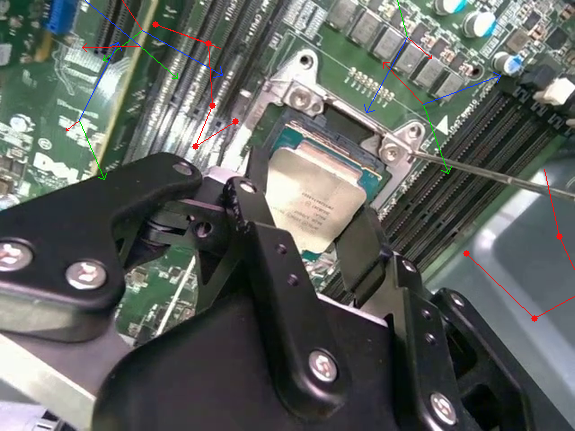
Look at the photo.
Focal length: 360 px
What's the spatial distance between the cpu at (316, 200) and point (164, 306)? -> 12 centimetres
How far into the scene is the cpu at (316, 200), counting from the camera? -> 15 centimetres
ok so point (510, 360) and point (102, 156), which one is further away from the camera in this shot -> Point (102, 156)
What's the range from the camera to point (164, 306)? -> 21 centimetres
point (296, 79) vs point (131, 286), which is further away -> Point (131, 286)
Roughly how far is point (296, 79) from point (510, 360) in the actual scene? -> 12 centimetres
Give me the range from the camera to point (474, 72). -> 15 centimetres
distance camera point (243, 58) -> 14 centimetres
